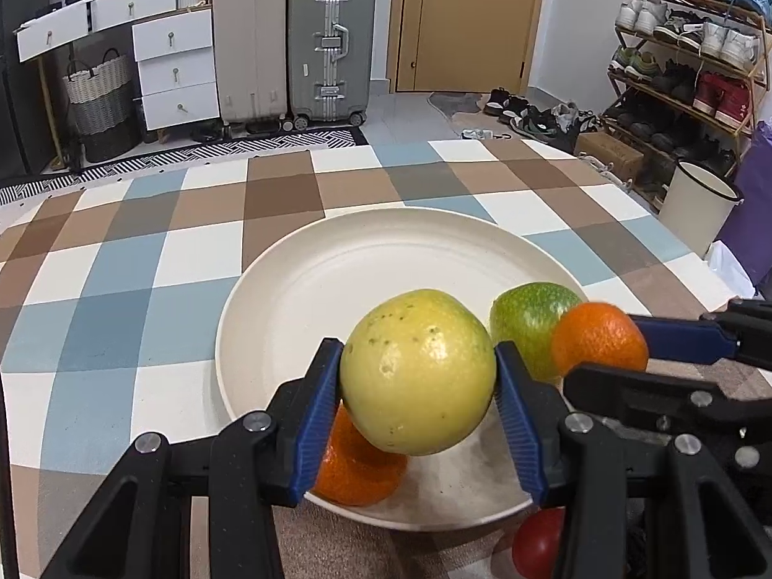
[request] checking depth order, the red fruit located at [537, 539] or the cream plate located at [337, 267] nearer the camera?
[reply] The red fruit.
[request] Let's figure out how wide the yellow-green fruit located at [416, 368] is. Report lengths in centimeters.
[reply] 4.5 cm.
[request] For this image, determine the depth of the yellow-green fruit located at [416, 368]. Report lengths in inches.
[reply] 3.8 in.
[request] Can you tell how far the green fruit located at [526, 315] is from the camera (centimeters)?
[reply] 17.7 cm.
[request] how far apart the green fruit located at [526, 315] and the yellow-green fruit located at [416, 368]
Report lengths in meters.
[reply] 0.095 m.
